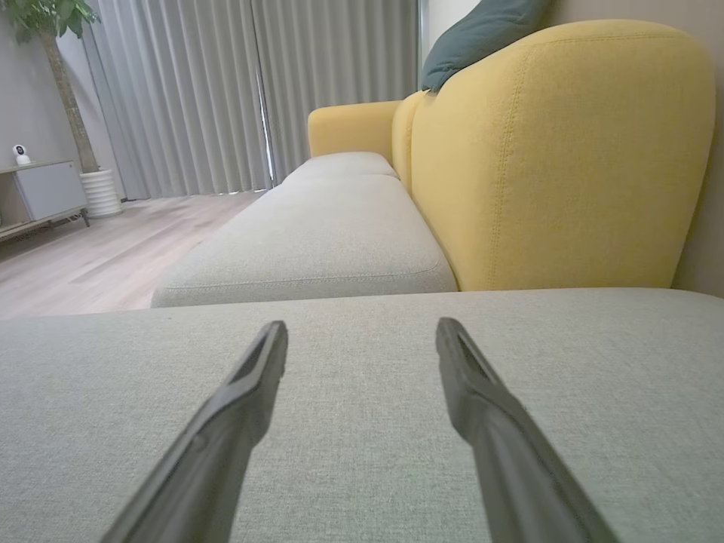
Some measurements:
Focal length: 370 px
the spot at (406,244) camera distance:
71.4 centimetres
the spot at (643,504) depth (from camera):
18.3 centimetres
the spot at (78,139)/the spot at (483,411) closer to camera:
the spot at (483,411)
the spot at (673,29) distance from lens:
47.5 centimetres
camera-to-spot at (157,382) distance:
30.2 centimetres
d(the spot at (406,244), the spot at (643,504)):
56.3 centimetres
the spot at (420,280) depth from viewpoint:
63.7 centimetres
